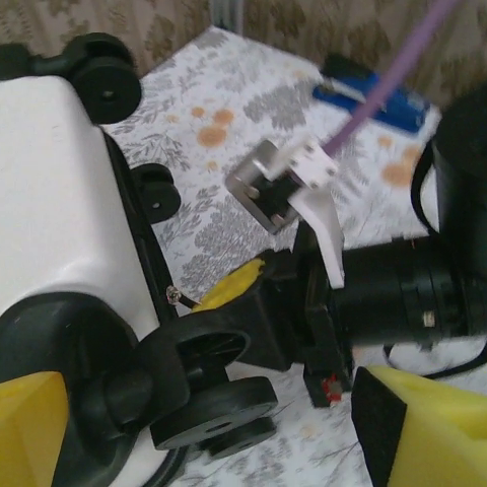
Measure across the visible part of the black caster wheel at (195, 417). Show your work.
Physical span ≈ 5.4 cm
Opposite edges: (151, 435), (272, 389)
Span in pixels = √((272 − 151)² + (435 − 389)²) = 129 px
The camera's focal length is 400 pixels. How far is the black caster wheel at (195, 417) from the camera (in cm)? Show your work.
Distance from the camera = focal length × physical span / span in pixels = 400 × 5.4 / 129 = 16.7 cm
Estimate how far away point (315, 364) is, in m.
0.195
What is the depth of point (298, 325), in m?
0.223
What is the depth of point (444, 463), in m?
0.060
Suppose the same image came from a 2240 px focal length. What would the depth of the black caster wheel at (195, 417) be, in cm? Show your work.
Distance from the camera = focal length × physical span / span in pixels = 2240 × 5.4 / 129 = 93.8 cm
